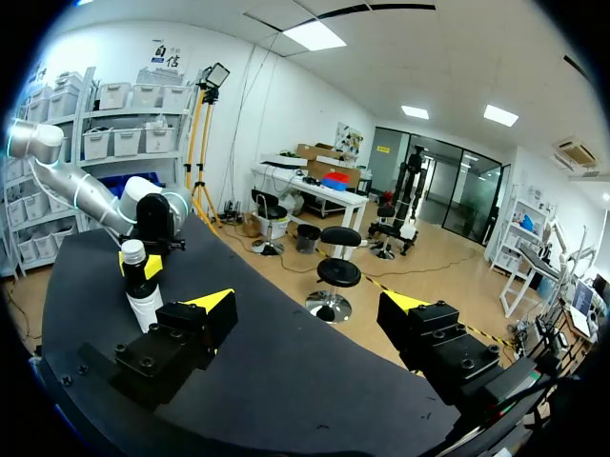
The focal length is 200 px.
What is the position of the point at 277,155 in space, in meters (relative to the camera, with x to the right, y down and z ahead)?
(-0.383, -0.840, 2.257)

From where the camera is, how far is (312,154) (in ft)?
9.938

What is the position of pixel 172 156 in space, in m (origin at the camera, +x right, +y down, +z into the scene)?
(-1.273, -0.649, 1.465)

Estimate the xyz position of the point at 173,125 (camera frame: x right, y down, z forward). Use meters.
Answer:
(-1.409, -1.049, 1.528)

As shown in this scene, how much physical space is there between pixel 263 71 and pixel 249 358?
303.0cm

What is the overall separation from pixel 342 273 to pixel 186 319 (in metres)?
1.318

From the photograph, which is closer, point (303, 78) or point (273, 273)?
point (273, 273)

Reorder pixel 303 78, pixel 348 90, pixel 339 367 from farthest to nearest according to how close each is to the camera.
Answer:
pixel 348 90
pixel 303 78
pixel 339 367

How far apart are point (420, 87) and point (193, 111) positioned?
10.070 feet

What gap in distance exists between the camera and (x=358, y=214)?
2026mm

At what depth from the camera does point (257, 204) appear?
72.76 inches

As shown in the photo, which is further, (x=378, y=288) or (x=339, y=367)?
(x=378, y=288)

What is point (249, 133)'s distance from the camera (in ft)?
7.898

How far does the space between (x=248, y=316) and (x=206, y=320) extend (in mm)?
357

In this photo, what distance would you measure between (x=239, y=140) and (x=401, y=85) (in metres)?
2.641

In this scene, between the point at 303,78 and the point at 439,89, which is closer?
the point at 439,89

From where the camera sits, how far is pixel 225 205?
2585 mm

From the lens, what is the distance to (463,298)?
1.732m

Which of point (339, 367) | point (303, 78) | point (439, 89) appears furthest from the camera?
point (303, 78)

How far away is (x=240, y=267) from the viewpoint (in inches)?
21.49

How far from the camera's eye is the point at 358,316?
1.427m

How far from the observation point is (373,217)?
3775 mm

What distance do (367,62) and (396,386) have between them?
3164 mm
